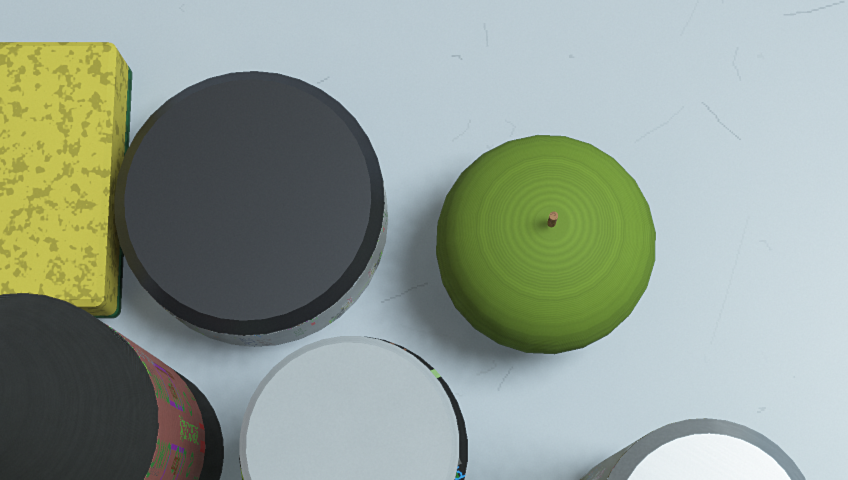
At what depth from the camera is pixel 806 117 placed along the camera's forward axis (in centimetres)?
52.3

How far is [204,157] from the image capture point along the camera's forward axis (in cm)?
48.7

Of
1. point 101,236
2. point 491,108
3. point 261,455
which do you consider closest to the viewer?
point 261,455

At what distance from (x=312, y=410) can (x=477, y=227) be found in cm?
9.1

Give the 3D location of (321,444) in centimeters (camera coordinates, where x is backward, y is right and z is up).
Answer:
(-39.3, -2.6, -5.2)

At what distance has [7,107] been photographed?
498 millimetres

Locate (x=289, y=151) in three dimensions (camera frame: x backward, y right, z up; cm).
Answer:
(-48.7, -4.2, 2.8)

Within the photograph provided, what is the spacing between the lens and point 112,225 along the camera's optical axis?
1.637 ft

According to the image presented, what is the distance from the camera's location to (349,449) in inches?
15.48

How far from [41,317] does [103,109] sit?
0.507ft

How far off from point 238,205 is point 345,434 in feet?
0.38

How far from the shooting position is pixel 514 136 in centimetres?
52.3

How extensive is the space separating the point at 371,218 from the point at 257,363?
0.07 meters

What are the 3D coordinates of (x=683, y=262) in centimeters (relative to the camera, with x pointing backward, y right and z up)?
(-51.4, 8.6, -0.7)

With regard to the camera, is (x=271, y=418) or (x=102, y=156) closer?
(x=271, y=418)

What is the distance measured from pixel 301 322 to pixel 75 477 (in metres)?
0.14

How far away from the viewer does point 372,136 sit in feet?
1.72

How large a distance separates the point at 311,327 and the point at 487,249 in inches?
2.78

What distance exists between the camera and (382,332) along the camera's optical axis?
511 millimetres

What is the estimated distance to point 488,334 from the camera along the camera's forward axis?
0.48 m

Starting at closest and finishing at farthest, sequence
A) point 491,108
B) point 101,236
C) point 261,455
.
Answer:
point 261,455 → point 101,236 → point 491,108

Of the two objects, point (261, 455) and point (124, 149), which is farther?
point (124, 149)
